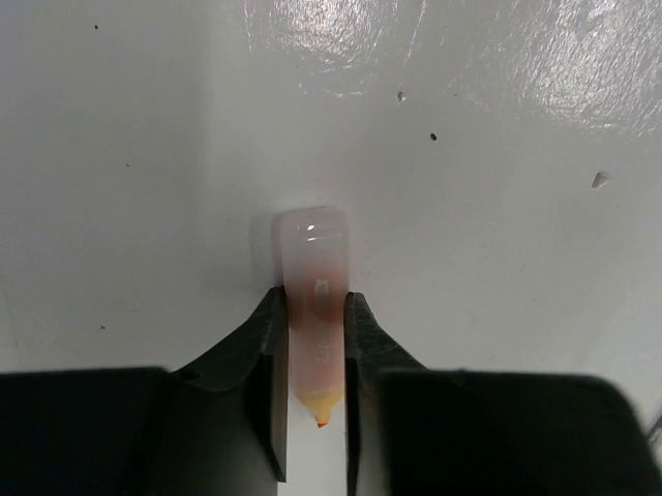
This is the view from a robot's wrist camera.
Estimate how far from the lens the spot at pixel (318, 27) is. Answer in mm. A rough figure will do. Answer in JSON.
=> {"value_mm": 103}
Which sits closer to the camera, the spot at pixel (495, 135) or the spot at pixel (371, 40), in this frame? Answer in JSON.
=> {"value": "spot at pixel (371, 40)"}
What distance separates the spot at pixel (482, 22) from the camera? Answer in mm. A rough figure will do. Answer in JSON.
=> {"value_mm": 114}
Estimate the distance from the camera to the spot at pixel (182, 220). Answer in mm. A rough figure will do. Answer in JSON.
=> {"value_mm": 115}
